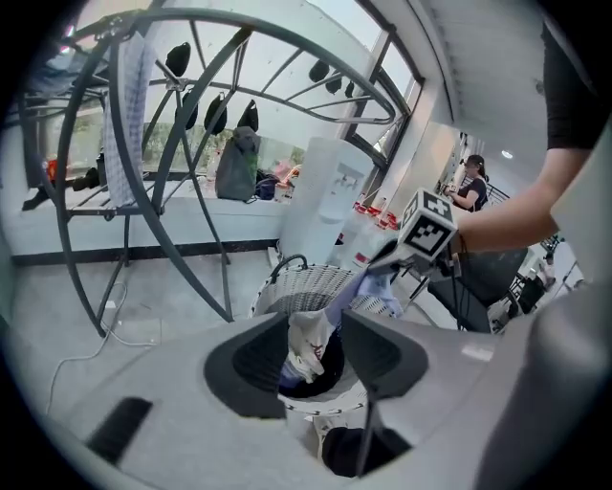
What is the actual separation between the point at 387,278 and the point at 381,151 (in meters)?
2.042

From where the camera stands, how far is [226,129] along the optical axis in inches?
29.24

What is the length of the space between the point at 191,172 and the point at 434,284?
1.263 m

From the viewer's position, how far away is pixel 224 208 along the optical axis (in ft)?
2.435

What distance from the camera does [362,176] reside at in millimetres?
795

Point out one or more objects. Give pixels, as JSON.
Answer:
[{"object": "curved dark metal rack", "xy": [170, 155]}]

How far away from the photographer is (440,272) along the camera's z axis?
19.8 centimetres

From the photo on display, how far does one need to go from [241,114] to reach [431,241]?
1196 millimetres

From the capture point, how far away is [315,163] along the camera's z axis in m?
0.756

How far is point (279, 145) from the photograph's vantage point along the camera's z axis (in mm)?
1023

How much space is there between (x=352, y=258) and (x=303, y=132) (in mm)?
1105

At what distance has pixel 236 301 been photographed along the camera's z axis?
0.662 metres

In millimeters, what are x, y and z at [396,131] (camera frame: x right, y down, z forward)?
(1155, -1471, 1498)

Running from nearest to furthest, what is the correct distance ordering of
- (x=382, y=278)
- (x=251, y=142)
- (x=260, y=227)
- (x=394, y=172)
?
(x=382, y=278)
(x=251, y=142)
(x=260, y=227)
(x=394, y=172)

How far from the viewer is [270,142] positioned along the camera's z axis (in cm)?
96.8

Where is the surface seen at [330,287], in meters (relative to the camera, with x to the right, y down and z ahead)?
(0.076, 0.179, 0.531)

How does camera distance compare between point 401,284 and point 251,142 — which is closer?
point 251,142

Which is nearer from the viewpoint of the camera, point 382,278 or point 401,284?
point 382,278
